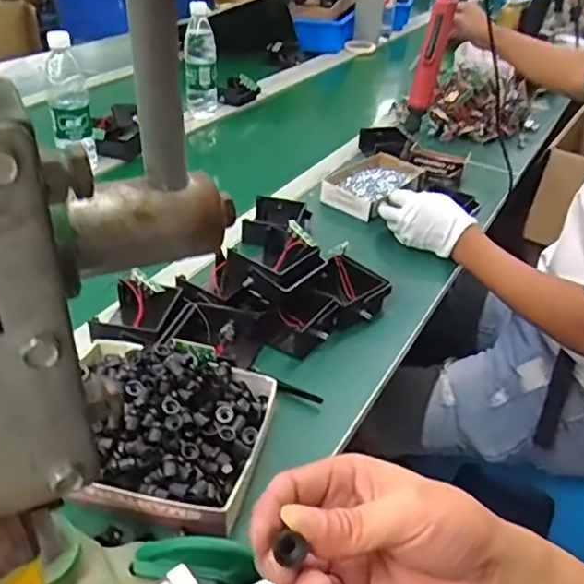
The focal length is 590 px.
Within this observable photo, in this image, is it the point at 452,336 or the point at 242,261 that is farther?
the point at 452,336

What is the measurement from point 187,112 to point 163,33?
1170mm

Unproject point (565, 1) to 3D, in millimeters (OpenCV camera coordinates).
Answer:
(894, -951, 1935)

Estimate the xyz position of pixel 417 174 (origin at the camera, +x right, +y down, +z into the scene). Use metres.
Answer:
(0.221, -0.207, 1.045)

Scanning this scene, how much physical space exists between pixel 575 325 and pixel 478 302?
44.6 cm

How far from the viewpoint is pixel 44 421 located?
7.28 inches

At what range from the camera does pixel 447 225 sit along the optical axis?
0.828m

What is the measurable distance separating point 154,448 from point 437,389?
1.676 ft

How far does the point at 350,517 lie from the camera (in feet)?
0.889

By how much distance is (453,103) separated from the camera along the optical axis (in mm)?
1246

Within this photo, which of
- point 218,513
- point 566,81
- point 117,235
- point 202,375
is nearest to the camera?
point 117,235

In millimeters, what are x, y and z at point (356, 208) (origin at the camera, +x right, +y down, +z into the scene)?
(104, -136, 959)

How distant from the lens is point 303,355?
688mm

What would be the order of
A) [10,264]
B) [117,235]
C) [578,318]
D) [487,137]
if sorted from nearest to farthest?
1. [10,264]
2. [117,235]
3. [578,318]
4. [487,137]

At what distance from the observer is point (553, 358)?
85.0 centimetres

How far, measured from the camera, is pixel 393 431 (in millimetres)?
857

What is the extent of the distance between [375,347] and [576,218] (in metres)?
0.332

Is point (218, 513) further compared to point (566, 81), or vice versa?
point (566, 81)

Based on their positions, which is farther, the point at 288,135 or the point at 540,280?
the point at 288,135

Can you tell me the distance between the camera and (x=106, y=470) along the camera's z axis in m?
0.485

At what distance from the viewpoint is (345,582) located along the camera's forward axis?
0.287 metres

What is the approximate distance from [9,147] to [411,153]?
99.9 centimetres

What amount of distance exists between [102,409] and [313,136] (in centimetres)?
157.3
